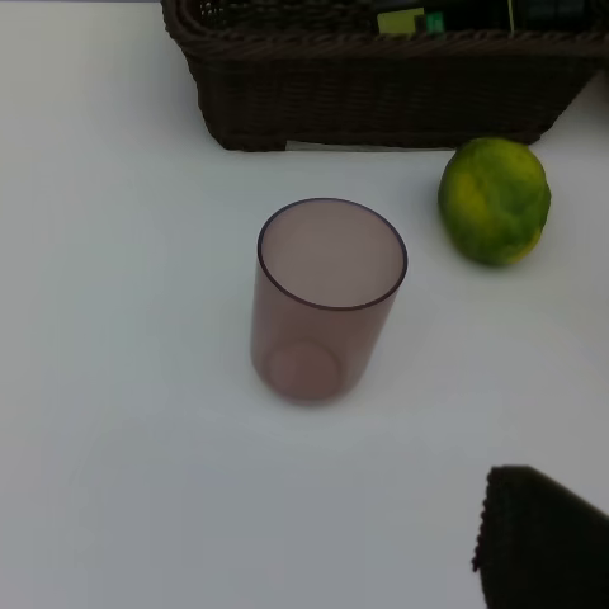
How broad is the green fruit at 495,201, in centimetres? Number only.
6

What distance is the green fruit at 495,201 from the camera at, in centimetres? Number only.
43

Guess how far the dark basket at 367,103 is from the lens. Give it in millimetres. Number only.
487

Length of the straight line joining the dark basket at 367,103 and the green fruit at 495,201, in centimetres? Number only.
11

